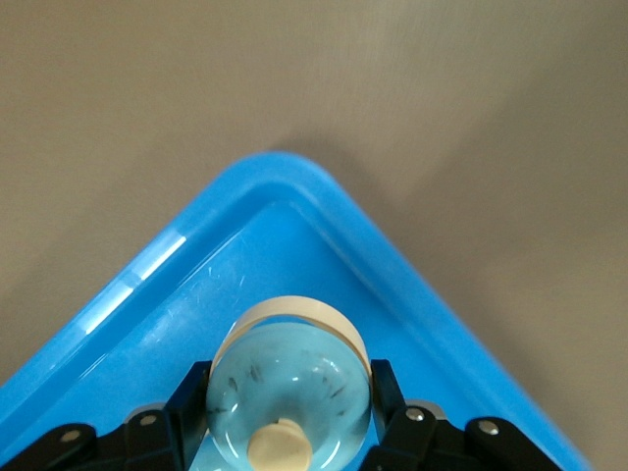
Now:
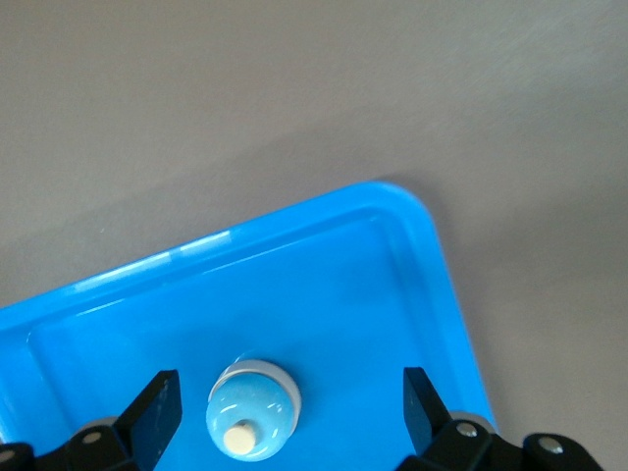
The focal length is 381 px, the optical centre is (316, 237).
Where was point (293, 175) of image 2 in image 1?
[172, 191]
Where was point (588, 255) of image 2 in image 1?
[526, 144]
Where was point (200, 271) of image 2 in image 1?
[121, 337]
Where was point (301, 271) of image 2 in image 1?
[227, 292]
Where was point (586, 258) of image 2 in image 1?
[526, 148]
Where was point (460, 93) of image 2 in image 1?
[309, 26]
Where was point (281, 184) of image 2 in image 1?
[164, 208]
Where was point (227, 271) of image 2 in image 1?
[149, 326]
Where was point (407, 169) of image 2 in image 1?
[290, 133]
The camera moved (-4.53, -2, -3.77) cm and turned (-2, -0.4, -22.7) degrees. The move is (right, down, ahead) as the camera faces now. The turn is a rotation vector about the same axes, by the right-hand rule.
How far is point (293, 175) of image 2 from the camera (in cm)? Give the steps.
Same point in image 1: (172, 191)
Lens distortion: small
Corrected for the turn = (172, 191) rotated by (2, 0.4, 22.7) degrees = (206, 126)
Disparity in x = 206 − 293 = -87 px
Pixels from centre = 206 − 316 = -110 px
Depth = (focal length × move right − pixels from centre × move ahead) ÷ disparity = (381 × (-4.53) − (-110) × (-3.77)) ÷ (-87) = (-1725.93 − 414.7) ÷ (-87) = -2140.63 ÷ (-87) = 24.6 cm
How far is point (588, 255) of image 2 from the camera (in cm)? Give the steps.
Same point in image 1: (526, 144)
Lens distortion: small
Corrected for the turn = (526, 144) rotated by (2, 0.4, 22.7) degrees = (553, 220)
Disparity in x = 553 − 588 = -35 px
Pixels from centre = 553 − 316 = 237 px
Depth = (focal length × move right − pixels from centre × move ahead) ÷ disparity = (381 × (-4.53) − 237 × (-3.77)) ÷ (-35) = (-1725.93 − (-893.49)) ÷ (-35) = -832.44 ÷ (-35) = 23.8 cm
